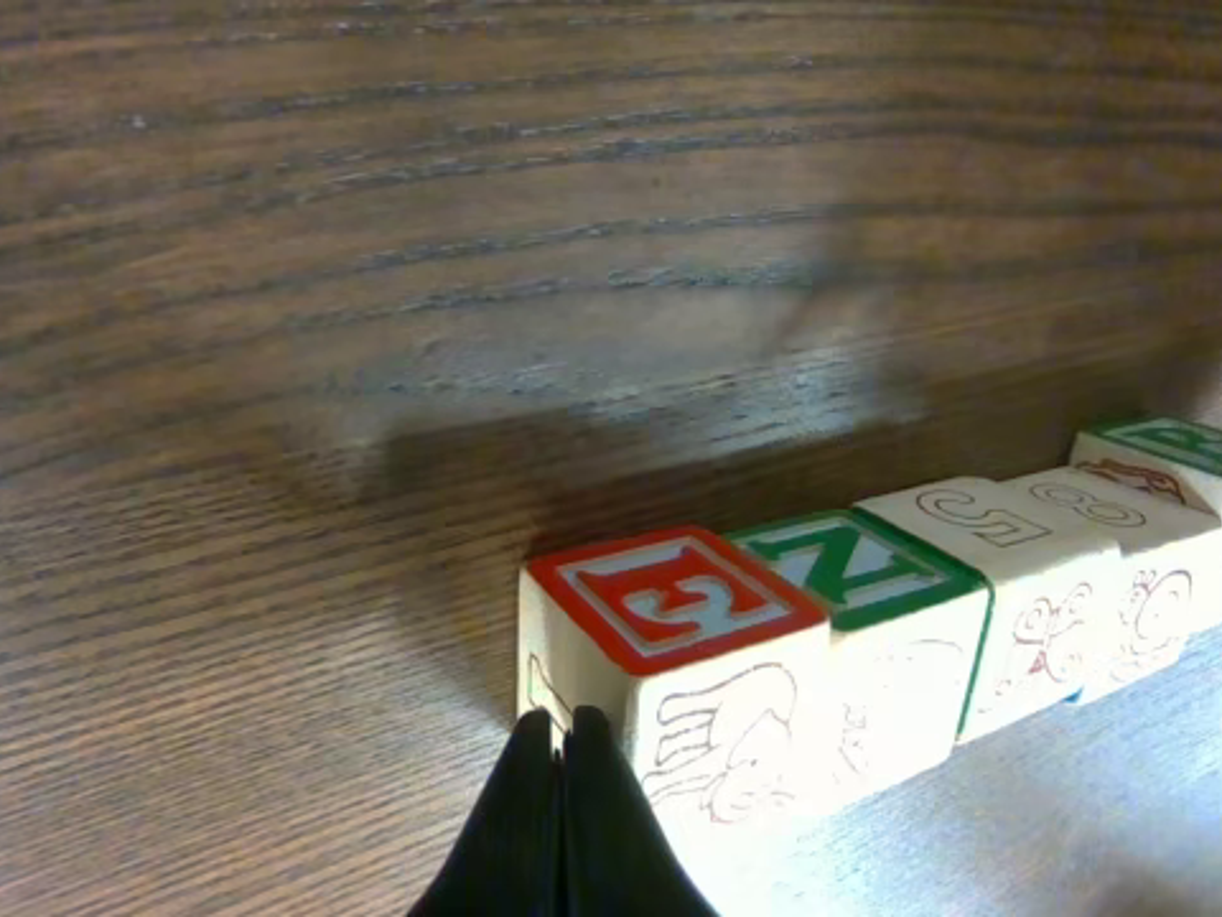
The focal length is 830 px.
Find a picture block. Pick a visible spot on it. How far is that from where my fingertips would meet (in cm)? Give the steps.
Where the fingertips would meet: at (562, 753), depth: about 9.5 cm
Picture block: at (673, 638), depth: about 9.7 cm
Forward = object depth - fingertip depth = 9.7 - 9.5 = 0.2 cm
Right of the fingertips: about 1.3 cm
Down from the fingertips: about -1.3 cm
Distance = sqrt(forward^2 + right^2 + down^2) = sqrt(0.2^2 + 1.3^2 + (-1.3)^2) = 1.8 cm
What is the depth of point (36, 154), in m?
0.074
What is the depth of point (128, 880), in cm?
10.2
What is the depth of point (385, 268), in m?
0.092
